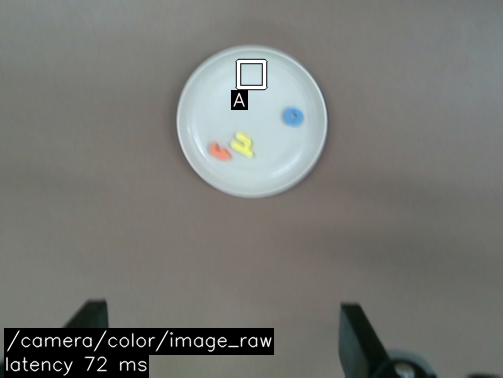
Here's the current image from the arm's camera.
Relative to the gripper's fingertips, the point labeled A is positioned 1.2 centimetres to the right, 14.1 centimetres up and 37.8 centimetres forward.
